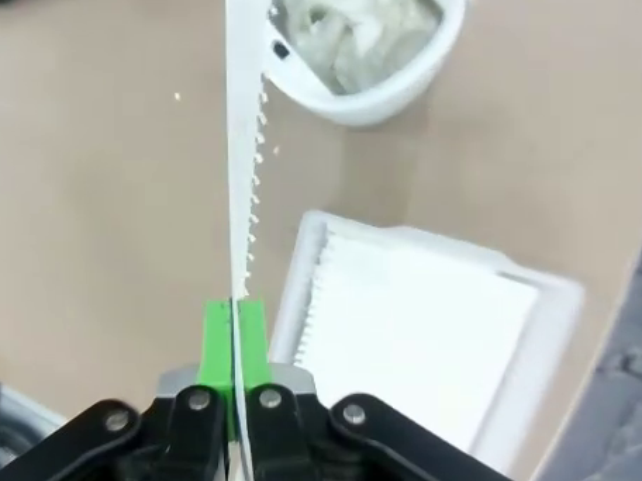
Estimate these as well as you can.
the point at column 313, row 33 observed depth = 33.4 cm.
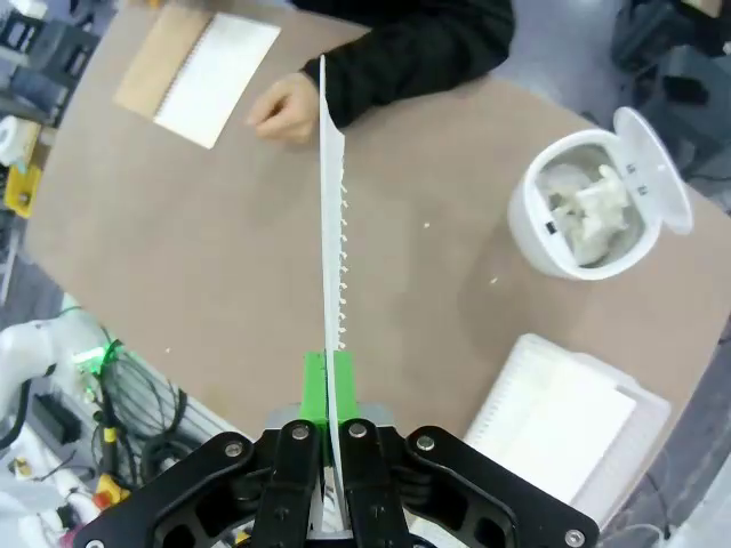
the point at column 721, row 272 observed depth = 41.3 cm.
